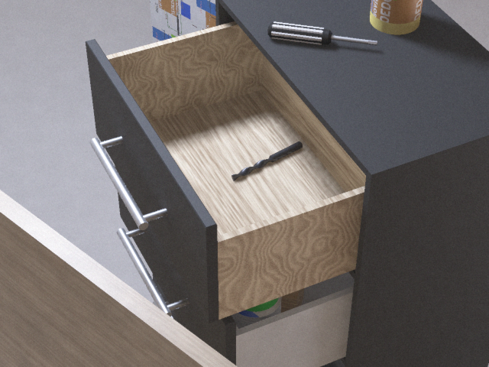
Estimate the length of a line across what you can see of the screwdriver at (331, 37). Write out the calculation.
Physical span ≈ 12.4 cm
Edges: (268, 29), (377, 43)
Span in the image = √((377 - 268)² + (43 - 29)²) = 110 px
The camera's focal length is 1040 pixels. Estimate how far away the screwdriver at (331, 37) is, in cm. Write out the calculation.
Distance = focal length · physical span / span in the image = 1040 · 12.4 / 110 = 117.2 cm
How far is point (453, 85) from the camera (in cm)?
113.6
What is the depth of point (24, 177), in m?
2.950
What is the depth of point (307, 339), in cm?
118.8
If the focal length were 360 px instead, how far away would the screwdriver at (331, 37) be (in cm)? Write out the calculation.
Distance = focal length · physical span / span in the image = 360 · 12.4 / 110 = 40.6 cm
